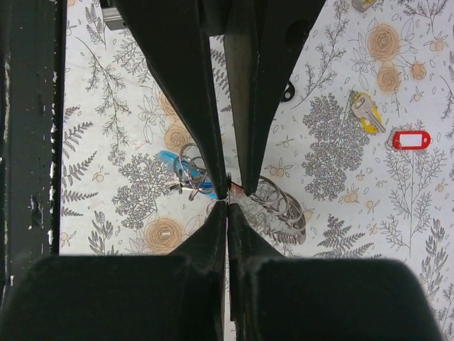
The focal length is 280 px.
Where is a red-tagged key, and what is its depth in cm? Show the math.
Location: (407, 140)
Edge pixels: (411, 131), (411, 149)
Size in pixels = 149 − 131 = 18 px
Actual size ≈ 2.2 cm
Distance = focal length × actual size ÷ size in pixels = 280 × 2.2 ÷ 18 = 34.2 cm
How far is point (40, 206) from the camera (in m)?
0.282
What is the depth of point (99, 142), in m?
0.283
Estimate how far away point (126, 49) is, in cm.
27.6
